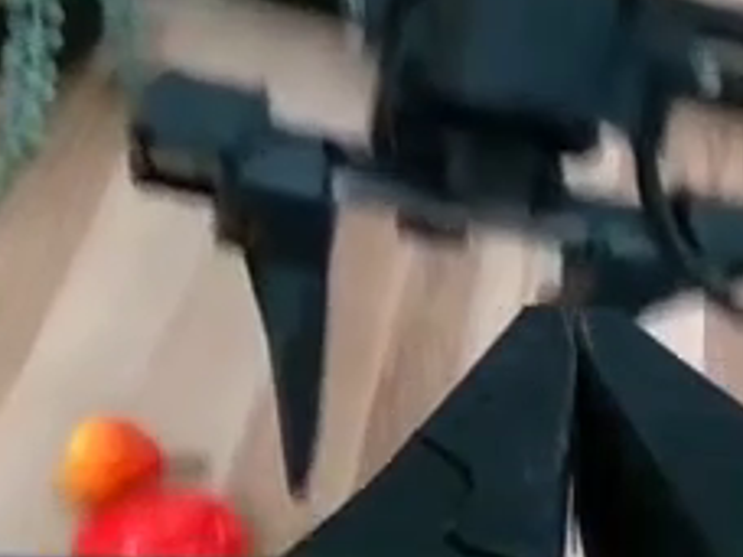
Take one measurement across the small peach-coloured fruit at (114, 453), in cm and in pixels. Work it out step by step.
Physical span ≈ 3.2 cm
Opposite edges: (60, 479), (151, 436)
Span in pixels = sqrt((151 - 60)^2 + (479 - 436)^2) = 101 px
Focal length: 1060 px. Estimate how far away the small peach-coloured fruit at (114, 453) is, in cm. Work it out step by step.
Distance from the camera = focal length * physical span / span in pixels = 1060 * 3.2 / 101 = 33.6 cm
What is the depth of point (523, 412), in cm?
7.9
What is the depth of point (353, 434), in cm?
40.2
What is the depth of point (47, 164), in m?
0.465
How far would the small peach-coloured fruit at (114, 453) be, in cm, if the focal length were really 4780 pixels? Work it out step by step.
Distance from the camera = focal length * physical span / span in pixels = 4780 * 3.2 / 101 = 151.4 cm
